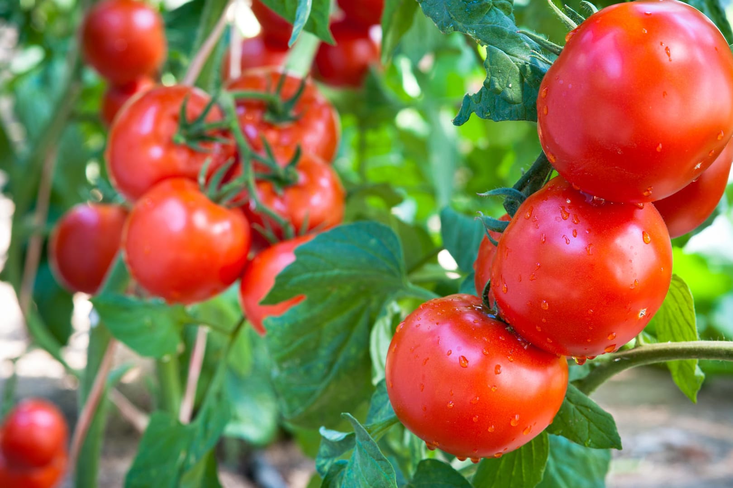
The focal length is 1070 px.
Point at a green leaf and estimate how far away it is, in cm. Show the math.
Location: (331, 320)
Edge pixels: (296, 424), (364, 222)
Apparent size = √((364 - 296)² + (424 - 222)²) = 213 px
True size ≈ 11.6 cm
Distance from the camera = focal length · true size / apparent size = 1070 · 11.6 / 213 = 58.3 cm
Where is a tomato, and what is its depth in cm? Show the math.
Location: (580, 271)
Edge pixels: (491, 282), (671, 260)
Apparent size = √((671 - 491)² + (282 - 260)²) = 181 px
True size ≈ 6.9 cm
Distance from the camera = focal length · true size / apparent size = 1070 · 6.9 / 181 = 40.8 cm
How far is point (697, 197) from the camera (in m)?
0.45
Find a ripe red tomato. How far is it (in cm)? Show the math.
Location: (470, 380)
Edge pixels: (392, 341), (550, 419)
Apparent size = √((550 - 392)² + (419 - 341)²) = 176 px
True size ≈ 7.1 cm
Distance from the camera = focal length · true size / apparent size = 1070 · 7.1 / 176 = 43.2 cm
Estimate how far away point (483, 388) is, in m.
0.42
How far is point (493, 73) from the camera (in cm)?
41.2
